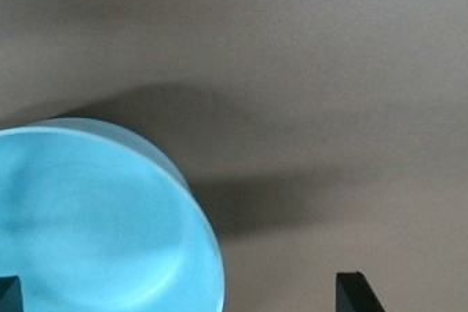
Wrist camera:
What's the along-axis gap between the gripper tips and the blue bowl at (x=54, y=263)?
Roughly 0.069m ahead of the tips.
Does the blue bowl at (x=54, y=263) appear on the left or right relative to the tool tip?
My answer: left.
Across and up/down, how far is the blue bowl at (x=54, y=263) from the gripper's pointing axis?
Move the gripper 0.060m left and 0.024m down.
